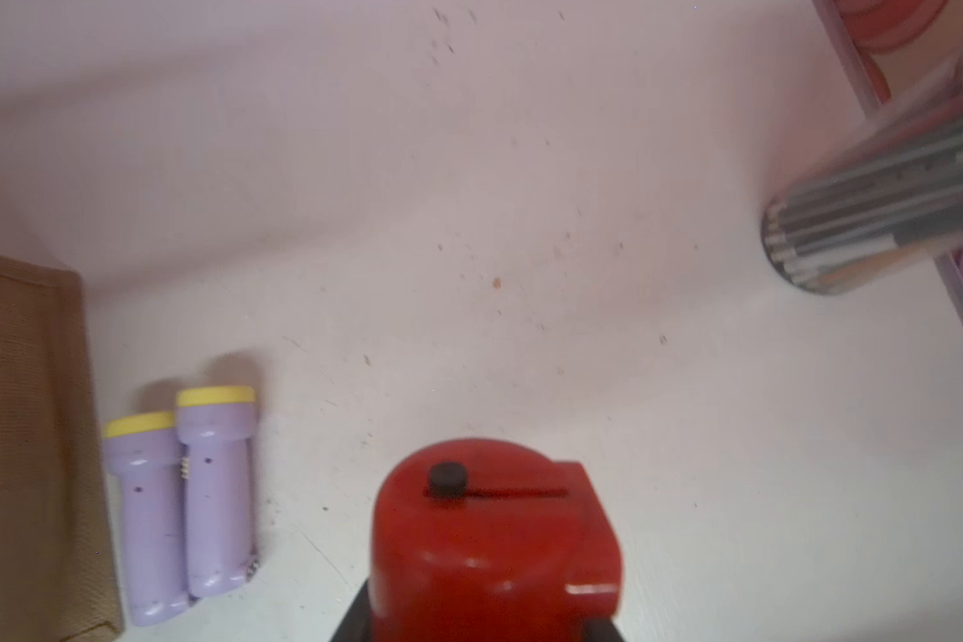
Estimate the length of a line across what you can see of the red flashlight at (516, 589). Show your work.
Real size ≈ 4.0 cm
Endpoints: (369, 589), (621, 589)
Size in pixels = 621 − 369 = 252 px
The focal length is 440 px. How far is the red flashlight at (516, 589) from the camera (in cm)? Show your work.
Distance = focal length × real size / size in pixels = 440 × 4.0 / 252 = 7.0 cm
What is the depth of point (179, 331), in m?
0.326
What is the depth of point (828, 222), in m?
0.281
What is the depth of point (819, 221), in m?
0.287
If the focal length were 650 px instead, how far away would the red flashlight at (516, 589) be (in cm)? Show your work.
Distance = focal length × real size / size in pixels = 650 × 4.0 / 252 = 10.3 cm
